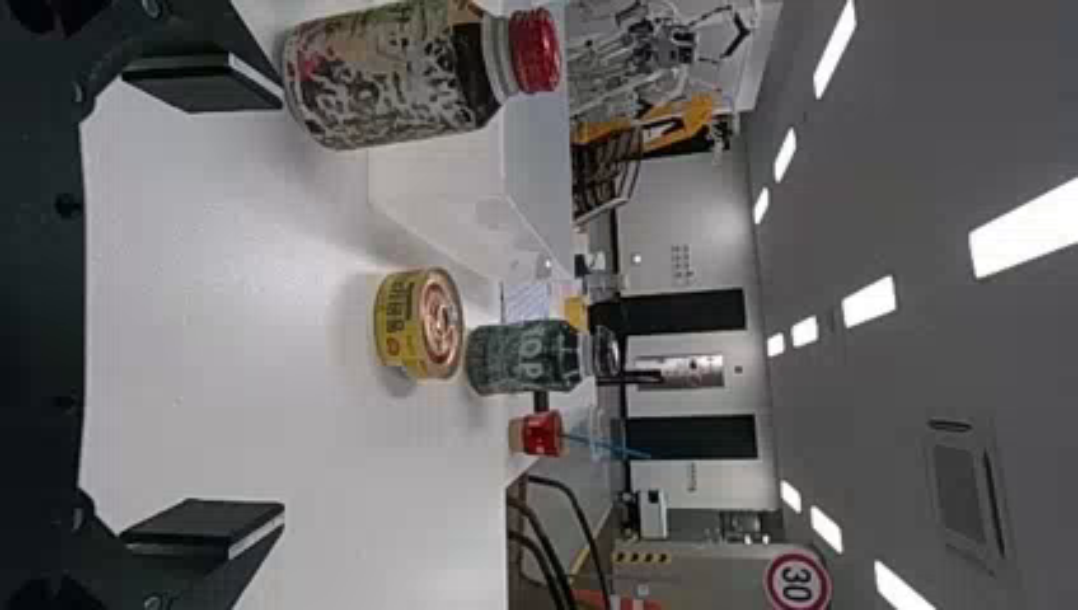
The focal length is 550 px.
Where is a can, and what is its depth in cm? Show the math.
Pixel: (418, 303)
Endpoints: (419, 270), (419, 377)
Apparent size = 377 - 270 = 107 px
Actual size ≈ 9.5 cm
Depth = focal length × actual size / apparent size = 550 × 9.5 / 107 = 48.8 cm
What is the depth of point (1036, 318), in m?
2.67
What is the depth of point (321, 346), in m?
0.41
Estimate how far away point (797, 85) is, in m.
7.17
